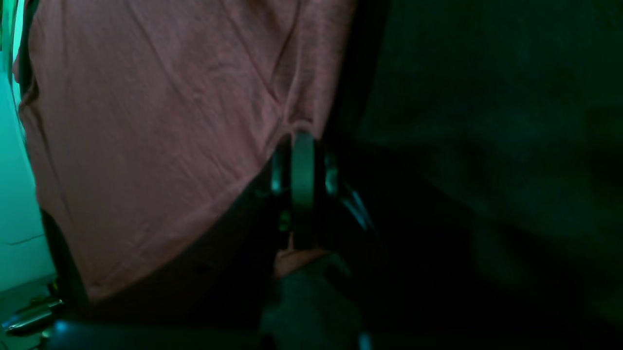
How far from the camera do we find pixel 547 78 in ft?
0.259

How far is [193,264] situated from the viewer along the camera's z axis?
58mm

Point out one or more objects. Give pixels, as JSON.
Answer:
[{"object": "shirt", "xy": [160, 121]}]
